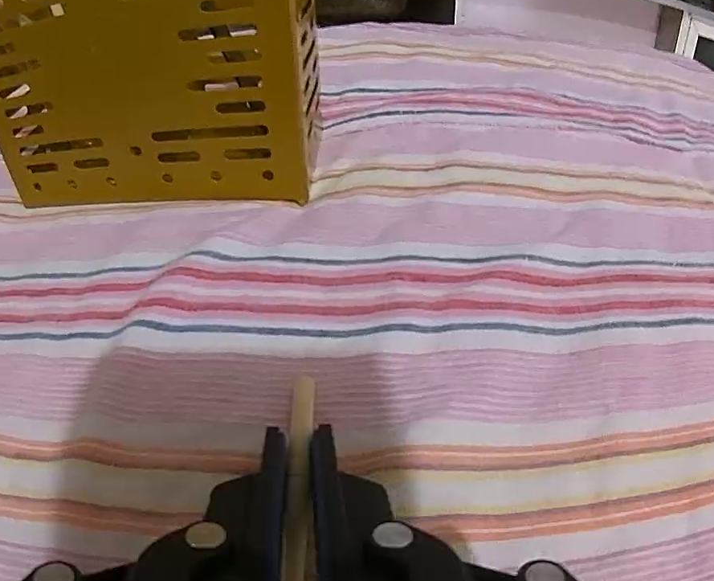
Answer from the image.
Input: What's the distance to the spot at (263,47) from the camera position? (in cm) Digits only.
Output: 15.9
Input: What is the Euclidean distance between the spot at (617,442) and the spot at (624,304)? (in cm) Digits only.
Output: 5.6
Input: In this image, which is closer: the spot at (617,442) or the spot at (661,551)?
Output: spot at (661,551)
Input: 26 cm — is the spot at (437,506) closer than that to the camera? Yes or no?
Output: yes
Input: Between the spot at (263,47) and the spot at (301,421), how far is it? (in cm) Digits only.
Output: 12.7
Input: How far is the spot at (301,421) from where the picture was taken? (in cm) Digits only.
Output: 12.7
